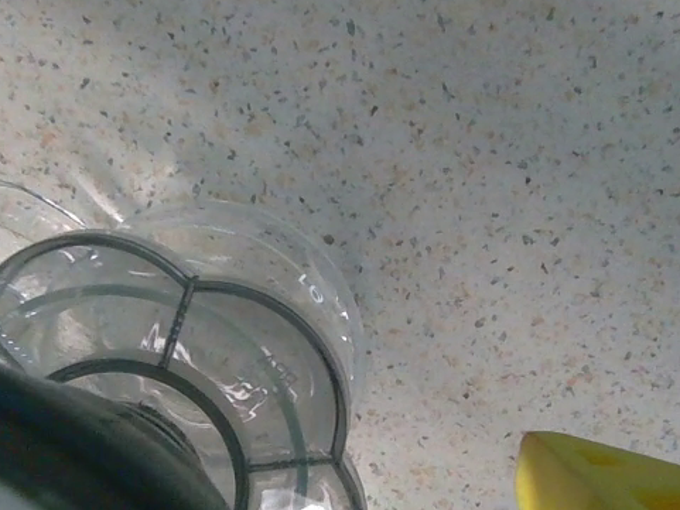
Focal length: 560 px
For the carafe at (219, 321), what's the left/right correction for the gripper? No need to be exact. Don't use digits.
Answer:
Left nineteen millimetres
State the up/down offset of the carafe at (219, 321) from the gripper's pointing line in the gripper's own frame. No need to be exact. Don't use digits.
Answer:
Up eighteen millimetres
Depth to the carafe at (219, 321), please. No need to be exact. Don't use digits.
Answer:
Ninety-nine millimetres
